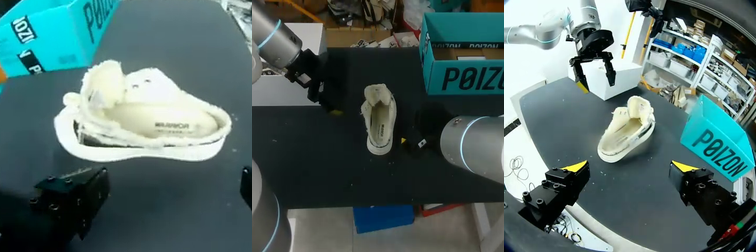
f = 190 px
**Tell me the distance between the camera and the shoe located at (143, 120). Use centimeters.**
About 27 cm

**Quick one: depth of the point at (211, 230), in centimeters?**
About 20 cm

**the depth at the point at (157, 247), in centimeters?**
About 21 cm

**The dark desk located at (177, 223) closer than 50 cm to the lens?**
Yep

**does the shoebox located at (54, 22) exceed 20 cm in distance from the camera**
Yep

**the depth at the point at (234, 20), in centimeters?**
About 164 cm

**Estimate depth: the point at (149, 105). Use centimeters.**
About 27 cm

